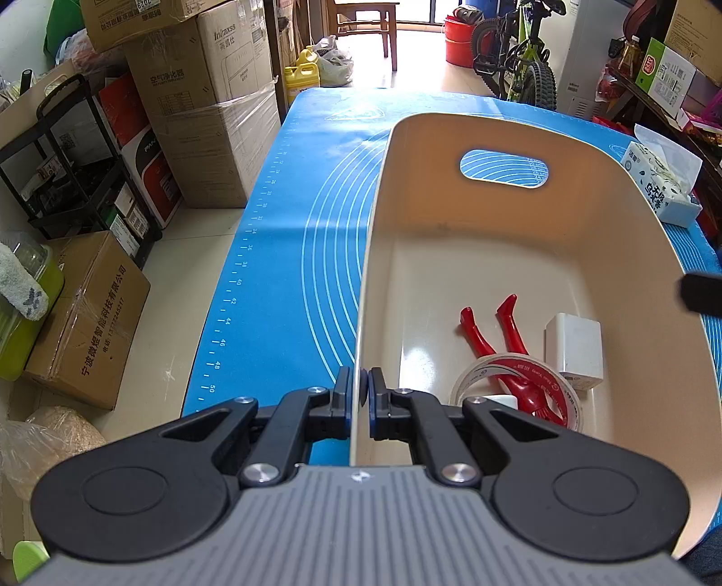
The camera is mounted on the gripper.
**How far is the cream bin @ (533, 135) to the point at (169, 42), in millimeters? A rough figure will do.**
793mm

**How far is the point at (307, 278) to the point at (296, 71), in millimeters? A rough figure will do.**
1271mm

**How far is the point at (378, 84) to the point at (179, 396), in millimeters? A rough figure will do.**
1647mm

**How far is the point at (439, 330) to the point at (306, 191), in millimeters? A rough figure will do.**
204mm

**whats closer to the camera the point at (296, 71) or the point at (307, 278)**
the point at (307, 278)

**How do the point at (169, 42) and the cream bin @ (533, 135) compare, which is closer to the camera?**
the cream bin @ (533, 135)

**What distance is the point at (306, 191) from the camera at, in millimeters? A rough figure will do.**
346mm

